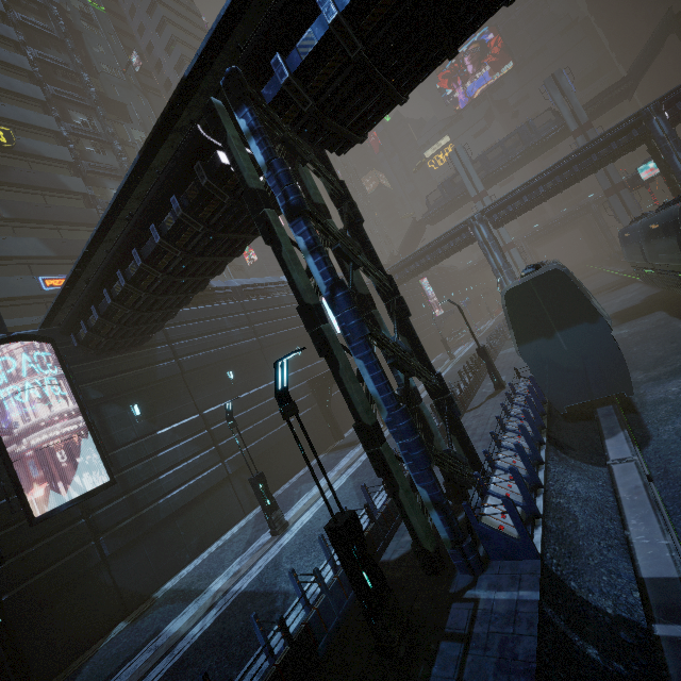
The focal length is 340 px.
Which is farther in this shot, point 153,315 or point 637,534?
point 153,315

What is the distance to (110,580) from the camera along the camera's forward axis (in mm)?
13016

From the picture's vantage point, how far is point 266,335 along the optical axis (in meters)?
24.1

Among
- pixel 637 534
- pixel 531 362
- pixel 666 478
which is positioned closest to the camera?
pixel 637 534

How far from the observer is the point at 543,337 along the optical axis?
39.9ft

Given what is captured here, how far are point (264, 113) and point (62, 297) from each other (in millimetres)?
10991

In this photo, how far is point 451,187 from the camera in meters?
55.6

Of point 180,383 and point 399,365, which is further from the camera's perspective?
point 180,383

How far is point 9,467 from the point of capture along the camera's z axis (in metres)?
11.8

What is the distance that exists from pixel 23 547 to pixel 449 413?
14.8 m

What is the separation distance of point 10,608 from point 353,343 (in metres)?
14.2

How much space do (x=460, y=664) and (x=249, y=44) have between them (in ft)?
38.9

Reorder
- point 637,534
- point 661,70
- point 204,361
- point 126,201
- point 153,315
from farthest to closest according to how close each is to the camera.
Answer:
point 661,70
point 204,361
point 153,315
point 126,201
point 637,534

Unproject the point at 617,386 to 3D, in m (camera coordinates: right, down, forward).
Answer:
(9.20, 1.54, 11.30)

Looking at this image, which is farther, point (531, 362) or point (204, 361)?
point (204, 361)

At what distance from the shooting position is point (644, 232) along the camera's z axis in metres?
21.5

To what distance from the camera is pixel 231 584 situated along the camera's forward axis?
11.4m

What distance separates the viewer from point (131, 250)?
11078 millimetres

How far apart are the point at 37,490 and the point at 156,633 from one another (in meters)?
6.67

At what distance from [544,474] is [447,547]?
389 cm

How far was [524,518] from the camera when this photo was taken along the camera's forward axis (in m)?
7.56

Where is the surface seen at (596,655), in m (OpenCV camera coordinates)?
(3.98, 4.91, 5.30)

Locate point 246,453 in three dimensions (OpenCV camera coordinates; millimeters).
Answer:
(-5307, 6386, 19188)
